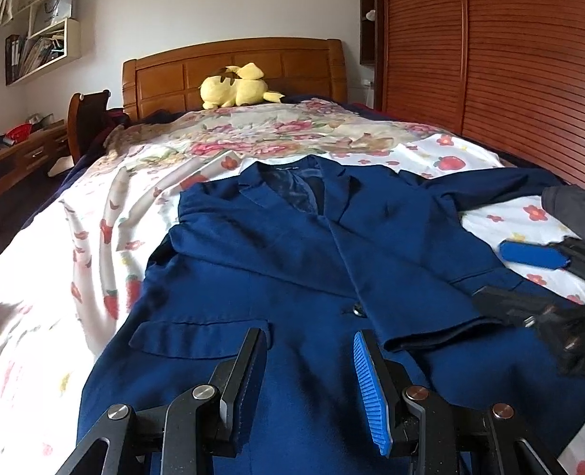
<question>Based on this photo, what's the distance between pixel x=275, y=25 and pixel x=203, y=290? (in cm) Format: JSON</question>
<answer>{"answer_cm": 193.0}</answer>
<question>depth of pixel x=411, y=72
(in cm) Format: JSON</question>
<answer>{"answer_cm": 123.8}</answer>
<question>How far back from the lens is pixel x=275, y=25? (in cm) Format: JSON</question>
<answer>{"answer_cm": 155.9}</answer>
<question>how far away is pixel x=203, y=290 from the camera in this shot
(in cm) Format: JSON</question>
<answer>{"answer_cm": 30.3}</answer>
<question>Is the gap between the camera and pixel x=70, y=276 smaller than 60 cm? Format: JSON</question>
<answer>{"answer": true}</answer>
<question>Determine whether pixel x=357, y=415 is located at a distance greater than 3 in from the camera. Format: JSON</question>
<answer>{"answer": true}</answer>
